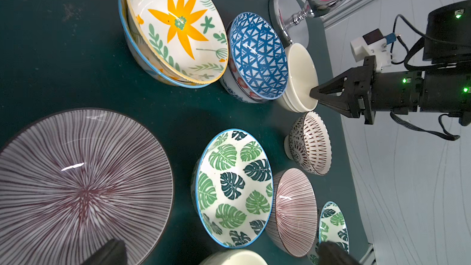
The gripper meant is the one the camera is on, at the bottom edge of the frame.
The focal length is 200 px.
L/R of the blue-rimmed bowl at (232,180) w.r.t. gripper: right
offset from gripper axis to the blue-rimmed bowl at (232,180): right by 0.014 m, down by 0.085 m
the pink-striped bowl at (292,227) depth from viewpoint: 0.322 m
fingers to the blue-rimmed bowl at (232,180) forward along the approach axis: 0.160 m
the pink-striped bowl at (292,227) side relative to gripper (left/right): right
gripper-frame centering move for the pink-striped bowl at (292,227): right by 0.112 m, down by 0.177 m
